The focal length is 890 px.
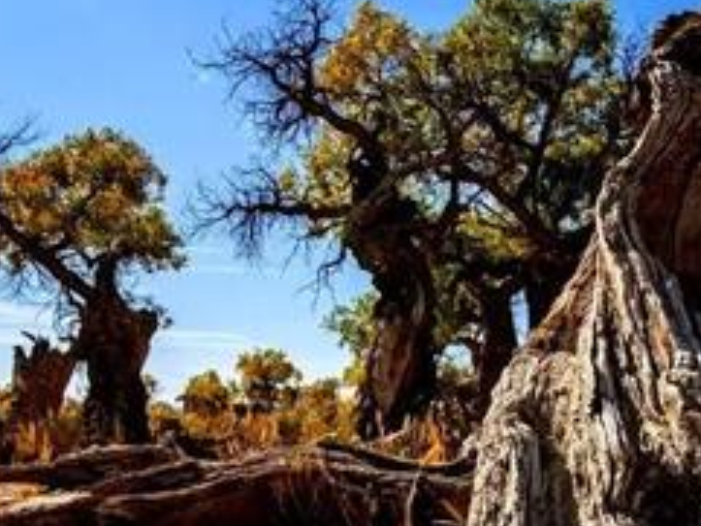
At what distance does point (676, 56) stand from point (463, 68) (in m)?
14.9

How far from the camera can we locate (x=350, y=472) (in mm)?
5208

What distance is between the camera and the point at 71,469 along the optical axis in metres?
5.74

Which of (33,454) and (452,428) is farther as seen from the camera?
(452,428)

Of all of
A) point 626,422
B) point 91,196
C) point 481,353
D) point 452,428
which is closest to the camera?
point 626,422

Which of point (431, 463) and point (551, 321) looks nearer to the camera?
point (551, 321)

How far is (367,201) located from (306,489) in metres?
9.49

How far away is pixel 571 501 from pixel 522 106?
53.0ft

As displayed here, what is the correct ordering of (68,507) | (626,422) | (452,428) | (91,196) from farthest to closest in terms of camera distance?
(91,196) > (452,428) > (68,507) > (626,422)

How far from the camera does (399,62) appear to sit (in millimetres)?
18030

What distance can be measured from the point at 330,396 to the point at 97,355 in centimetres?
555

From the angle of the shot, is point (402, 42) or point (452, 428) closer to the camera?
point (452, 428)

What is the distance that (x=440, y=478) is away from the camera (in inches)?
202

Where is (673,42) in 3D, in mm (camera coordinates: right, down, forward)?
(1204, -814, 3287)

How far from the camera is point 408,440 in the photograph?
777 cm

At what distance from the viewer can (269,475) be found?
17.3 ft

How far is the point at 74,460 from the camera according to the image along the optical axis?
5.77 meters

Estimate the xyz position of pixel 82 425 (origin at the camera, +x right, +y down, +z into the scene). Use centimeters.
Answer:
(-366, 232, 1289)

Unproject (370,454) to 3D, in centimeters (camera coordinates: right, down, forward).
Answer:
(14, 121, 550)

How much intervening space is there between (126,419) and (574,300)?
11.6 metres

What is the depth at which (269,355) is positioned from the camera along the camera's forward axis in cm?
2476

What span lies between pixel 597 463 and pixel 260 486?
10.6ft

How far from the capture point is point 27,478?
5.79 m
